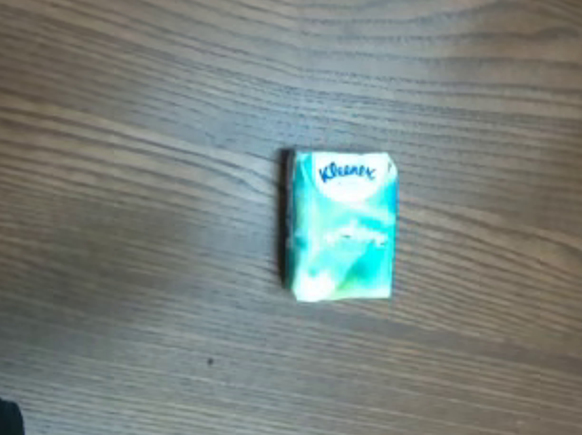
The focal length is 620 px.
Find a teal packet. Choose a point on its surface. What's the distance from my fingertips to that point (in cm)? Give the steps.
Where the fingertips would meet: at (294, 425), depth ≈ 9.5 cm
Teal packet: at (341, 183), depth ≈ 30.7 cm
Forward = object depth - fingertip depth = 30.7 - 9.5 = 21.2 cm
Right of the fingertips ≈ 2.1 cm
Down from the fingertips ≈ -4.5 cm
Total distance = √(forward² + right² + down²) = √(21.2² + 2.1² + (-4.5)²) = 21.8 cm
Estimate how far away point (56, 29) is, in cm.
29.6
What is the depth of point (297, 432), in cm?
34.4
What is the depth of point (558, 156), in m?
0.37
